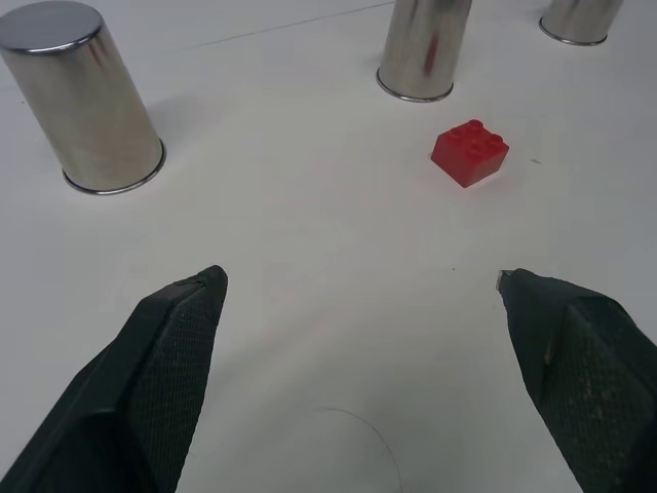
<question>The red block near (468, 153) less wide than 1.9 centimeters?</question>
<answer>No.</answer>
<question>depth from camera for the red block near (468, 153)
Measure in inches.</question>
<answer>9.4 inches.</answer>
